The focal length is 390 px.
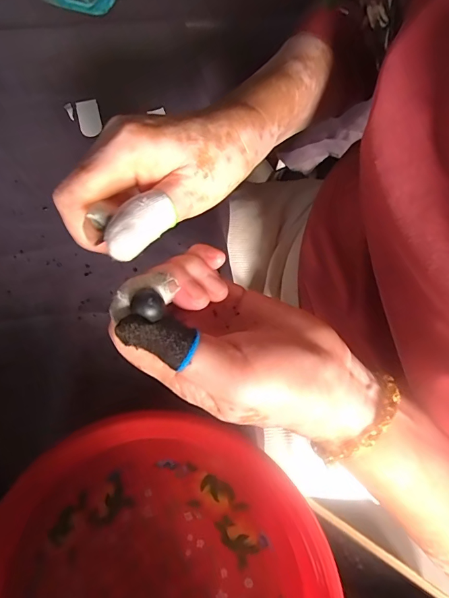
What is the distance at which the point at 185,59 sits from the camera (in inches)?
18.96

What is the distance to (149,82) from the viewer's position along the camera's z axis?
18.67 inches

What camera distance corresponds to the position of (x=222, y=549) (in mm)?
298

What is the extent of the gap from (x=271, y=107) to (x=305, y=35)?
4.14 inches

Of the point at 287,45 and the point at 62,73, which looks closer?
the point at 287,45

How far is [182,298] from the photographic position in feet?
0.627

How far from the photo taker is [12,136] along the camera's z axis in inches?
14.96

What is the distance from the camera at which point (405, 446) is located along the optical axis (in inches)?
8.46

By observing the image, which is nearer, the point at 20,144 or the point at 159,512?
the point at 159,512

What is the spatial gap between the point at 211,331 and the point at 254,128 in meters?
0.115

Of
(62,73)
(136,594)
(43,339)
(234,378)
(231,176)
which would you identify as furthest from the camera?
(62,73)

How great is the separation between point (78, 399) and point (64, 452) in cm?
4.0

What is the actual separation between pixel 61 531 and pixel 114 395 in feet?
0.321

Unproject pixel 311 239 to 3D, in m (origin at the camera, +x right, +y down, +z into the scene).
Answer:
(0.073, -0.053, 0.348)

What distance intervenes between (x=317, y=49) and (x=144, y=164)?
0.604 feet

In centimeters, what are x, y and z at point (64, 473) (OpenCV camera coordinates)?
(-11.9, 12.7, 28.9)

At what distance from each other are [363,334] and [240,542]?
174 millimetres

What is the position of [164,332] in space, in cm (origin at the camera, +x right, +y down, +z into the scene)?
(-2.8, 1.4, 17.6)

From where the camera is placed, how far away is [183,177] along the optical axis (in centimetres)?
19.0

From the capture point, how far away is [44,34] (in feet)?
1.427

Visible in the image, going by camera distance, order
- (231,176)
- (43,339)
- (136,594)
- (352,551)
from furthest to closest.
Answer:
(352,551), (43,339), (136,594), (231,176)

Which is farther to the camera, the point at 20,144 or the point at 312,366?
the point at 20,144

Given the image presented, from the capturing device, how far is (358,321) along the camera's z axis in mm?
295
